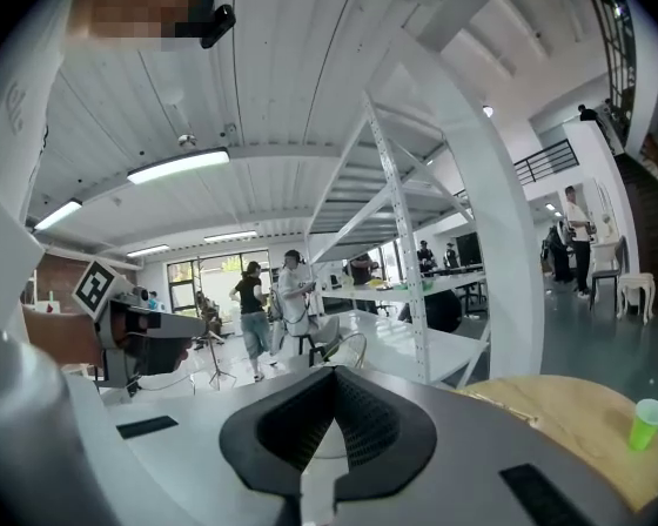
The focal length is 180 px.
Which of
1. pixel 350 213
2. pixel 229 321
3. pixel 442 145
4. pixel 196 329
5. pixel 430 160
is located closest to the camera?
pixel 196 329

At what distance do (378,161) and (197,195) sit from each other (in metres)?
3.016

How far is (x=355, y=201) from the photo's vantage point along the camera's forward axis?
1678 mm

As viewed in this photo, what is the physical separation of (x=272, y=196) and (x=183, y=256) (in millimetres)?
3745

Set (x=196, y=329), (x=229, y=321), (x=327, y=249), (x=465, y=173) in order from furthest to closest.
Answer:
1. (x=229, y=321)
2. (x=327, y=249)
3. (x=465, y=173)
4. (x=196, y=329)

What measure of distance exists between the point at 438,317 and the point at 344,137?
2336 mm

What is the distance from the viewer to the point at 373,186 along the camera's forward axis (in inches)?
56.73

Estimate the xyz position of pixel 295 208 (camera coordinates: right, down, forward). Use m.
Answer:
(-0.744, -1.212, 3.868)

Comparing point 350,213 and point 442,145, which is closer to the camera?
point 442,145

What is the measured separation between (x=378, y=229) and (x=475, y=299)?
9.195 feet

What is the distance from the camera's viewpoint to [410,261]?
0.599m

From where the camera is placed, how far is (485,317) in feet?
6.082

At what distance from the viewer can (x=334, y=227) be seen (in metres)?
2.345

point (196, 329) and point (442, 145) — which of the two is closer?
point (196, 329)

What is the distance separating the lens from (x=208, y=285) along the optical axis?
4671 millimetres

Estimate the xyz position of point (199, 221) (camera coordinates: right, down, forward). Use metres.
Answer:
(-2.814, -0.940, 3.406)

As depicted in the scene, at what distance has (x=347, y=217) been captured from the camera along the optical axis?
2086 mm

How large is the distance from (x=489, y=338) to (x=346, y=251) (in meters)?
1.529

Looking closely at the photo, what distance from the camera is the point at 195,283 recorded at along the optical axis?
15.859 feet

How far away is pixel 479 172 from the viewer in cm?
63.6

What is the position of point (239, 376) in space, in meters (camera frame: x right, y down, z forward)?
(-1.357, 1.646, 2.192)

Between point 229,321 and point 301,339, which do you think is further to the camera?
point 229,321

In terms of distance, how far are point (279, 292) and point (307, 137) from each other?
187.5cm
